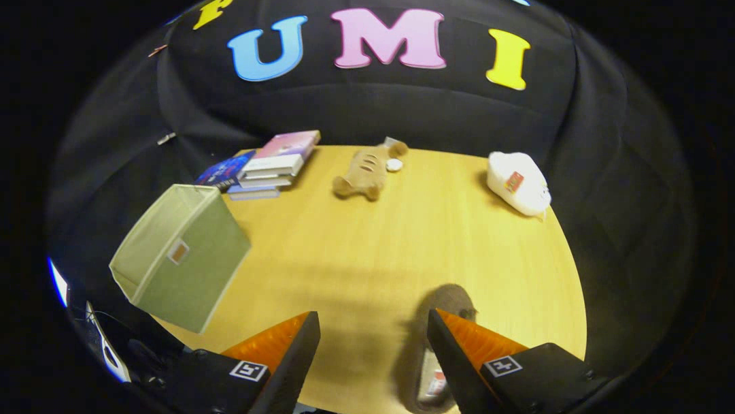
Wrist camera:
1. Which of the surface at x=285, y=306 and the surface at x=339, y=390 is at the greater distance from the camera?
the surface at x=285, y=306
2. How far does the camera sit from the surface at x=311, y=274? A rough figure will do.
15 inches
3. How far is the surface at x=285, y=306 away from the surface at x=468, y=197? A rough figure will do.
19 inches
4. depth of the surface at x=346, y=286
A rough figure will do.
14 inches
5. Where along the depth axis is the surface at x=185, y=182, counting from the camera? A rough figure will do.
36 inches
